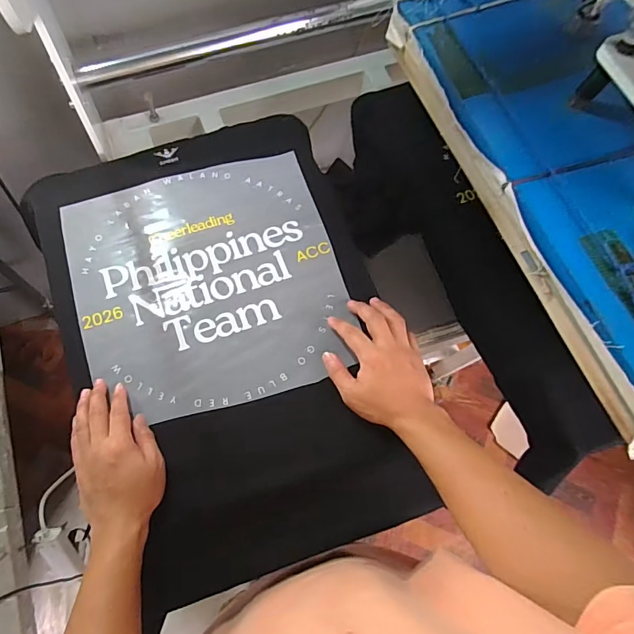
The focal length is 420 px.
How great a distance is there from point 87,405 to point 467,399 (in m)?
1.351

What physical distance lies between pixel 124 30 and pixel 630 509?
6.312 ft

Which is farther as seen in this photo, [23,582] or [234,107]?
[234,107]

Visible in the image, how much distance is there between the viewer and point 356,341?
49.1 centimetres

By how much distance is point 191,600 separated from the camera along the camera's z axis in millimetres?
395

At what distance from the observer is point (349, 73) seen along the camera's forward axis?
883mm

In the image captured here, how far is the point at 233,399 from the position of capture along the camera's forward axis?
19.10 inches

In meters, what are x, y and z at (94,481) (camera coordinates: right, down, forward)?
(-0.236, 0.174, 0.394)

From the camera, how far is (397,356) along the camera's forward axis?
48.6 cm

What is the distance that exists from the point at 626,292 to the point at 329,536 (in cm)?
39.2

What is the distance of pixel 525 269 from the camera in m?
0.516

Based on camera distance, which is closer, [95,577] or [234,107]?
[95,577]

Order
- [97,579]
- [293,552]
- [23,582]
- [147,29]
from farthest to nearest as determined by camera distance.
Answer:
1. [147,29]
2. [23,582]
3. [293,552]
4. [97,579]

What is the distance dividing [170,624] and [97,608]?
1.045 feet

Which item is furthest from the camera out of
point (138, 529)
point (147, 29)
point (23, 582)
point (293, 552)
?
point (147, 29)

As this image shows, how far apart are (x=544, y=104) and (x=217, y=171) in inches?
16.21

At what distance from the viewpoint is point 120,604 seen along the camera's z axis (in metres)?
0.339

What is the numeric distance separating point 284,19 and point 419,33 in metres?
0.215

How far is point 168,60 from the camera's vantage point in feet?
2.081

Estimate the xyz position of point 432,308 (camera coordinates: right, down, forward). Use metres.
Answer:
(0.170, -0.009, 0.687)

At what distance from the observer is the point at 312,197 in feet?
1.979

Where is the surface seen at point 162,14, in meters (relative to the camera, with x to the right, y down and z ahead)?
(-0.293, -0.557, 0.764)

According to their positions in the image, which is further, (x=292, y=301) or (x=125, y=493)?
(x=292, y=301)
